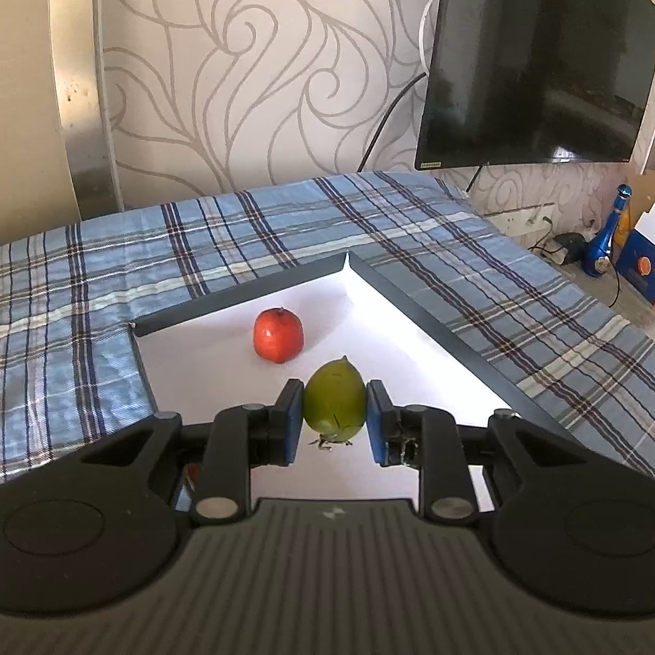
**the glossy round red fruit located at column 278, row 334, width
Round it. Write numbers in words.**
Three centimetres.

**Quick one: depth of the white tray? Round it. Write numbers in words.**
Twenty-seven centimetres.

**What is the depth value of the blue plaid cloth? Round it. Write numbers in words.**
Thirty centimetres.

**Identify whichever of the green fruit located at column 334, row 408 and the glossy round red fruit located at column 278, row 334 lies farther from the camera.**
The glossy round red fruit.

